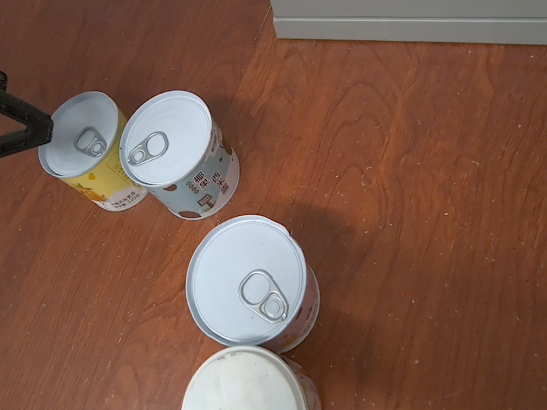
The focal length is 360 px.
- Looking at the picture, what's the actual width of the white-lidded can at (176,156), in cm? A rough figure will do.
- 7 cm
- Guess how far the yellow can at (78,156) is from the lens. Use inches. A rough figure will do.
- 11 in
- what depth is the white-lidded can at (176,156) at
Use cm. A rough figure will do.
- 26 cm
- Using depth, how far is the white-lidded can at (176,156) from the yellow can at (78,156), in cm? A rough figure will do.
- 9 cm
